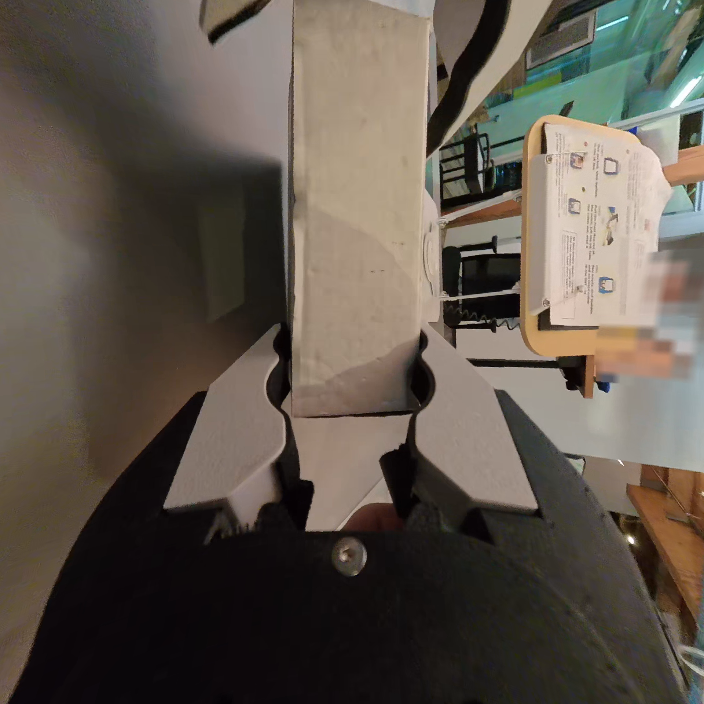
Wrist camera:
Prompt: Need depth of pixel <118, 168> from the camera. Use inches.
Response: Approximately 4.8 inches

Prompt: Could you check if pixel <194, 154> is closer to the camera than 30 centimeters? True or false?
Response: True

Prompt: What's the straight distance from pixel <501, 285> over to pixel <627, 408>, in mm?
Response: Approximately 3013 millimeters

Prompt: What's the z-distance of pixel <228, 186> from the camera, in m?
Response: Approximately 0.167 meters

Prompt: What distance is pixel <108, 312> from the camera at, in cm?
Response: Approximately 11.8 centimeters

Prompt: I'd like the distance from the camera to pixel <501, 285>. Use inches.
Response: Approximately 83.0 inches

